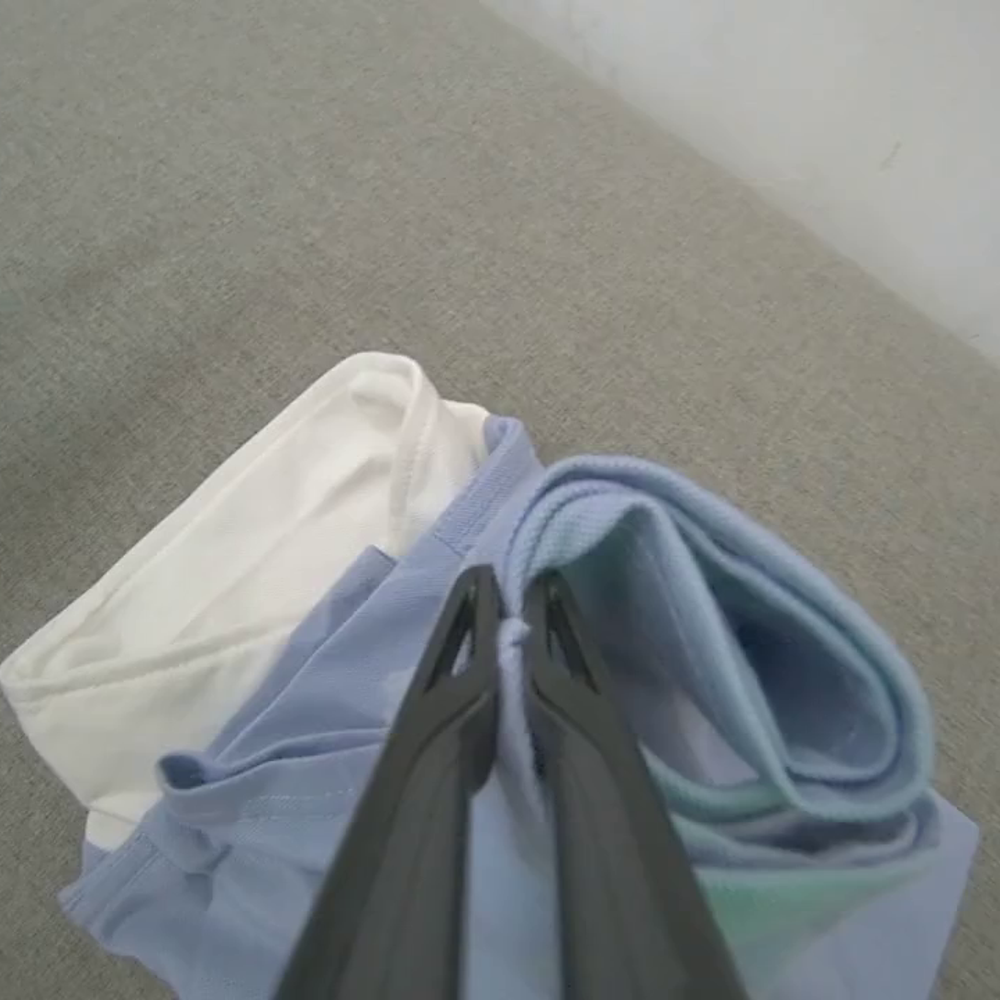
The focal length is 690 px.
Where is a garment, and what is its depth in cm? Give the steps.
Pixel: (132, 675)
Edge pixels: (50, 764), (426, 380)
Size in pixels = √((426 - 50)² + (764 - 380)²) = 537 px
Actual size ≈ 16.9 cm
Depth = focal length · actual size / size in pixels = 690 · 16.9 / 537 = 21.7 cm
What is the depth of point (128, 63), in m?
0.326
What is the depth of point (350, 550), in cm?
23.7
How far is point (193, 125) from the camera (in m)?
0.314
